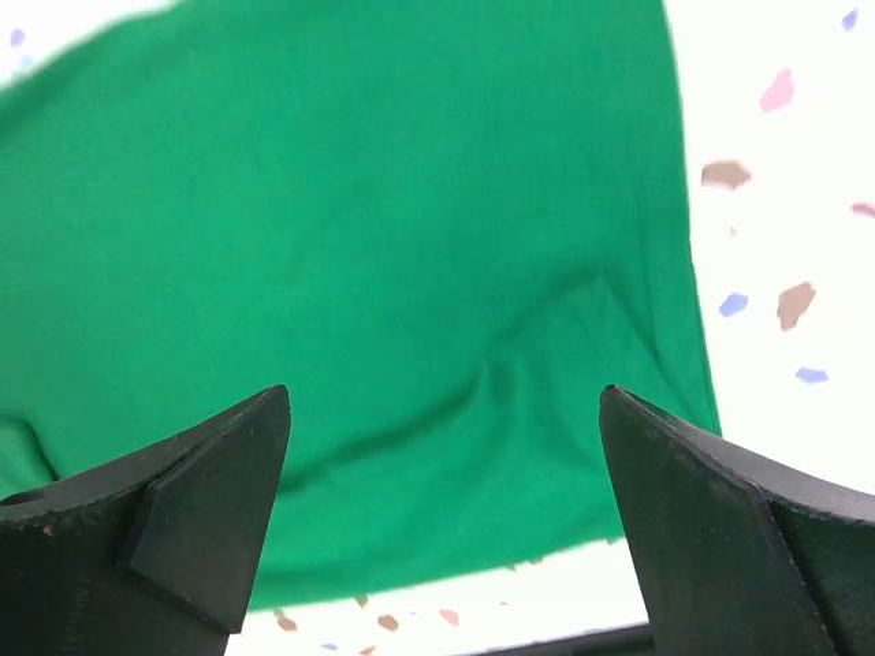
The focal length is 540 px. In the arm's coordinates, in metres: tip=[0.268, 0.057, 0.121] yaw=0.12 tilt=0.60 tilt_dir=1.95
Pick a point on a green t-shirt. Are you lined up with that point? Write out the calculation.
Green t-shirt: at (402, 211)
Where the gripper would land if lowered vertically: (486, 303)
Offset right in the picture ~ -0.040 m
Offset up in the picture ~ 0.043 m
Picture right, in the arm's axes = (cos(yaw), sin(yaw)) = (cos(0.12), sin(0.12)) = (0.993, 0.120)
Picture up, in the arm's axes = (-sin(yaw), cos(yaw)) = (-0.120, 0.993)
Move = offset right * picture right + offset up * picture up = -0.040 * (0.993, 0.120) + 0.043 * (-0.120, 0.993) = (-0.045, 0.038) m
Target = tip + move = (0.268, 0.057) + (-0.045, 0.038) = (0.223, 0.095) m
Distance to move = sqrt((-0.045)**2 + 0.038**2) = 0.059 m
Lined up (within 0.02 m)? 0.059 >= 0.02, so no
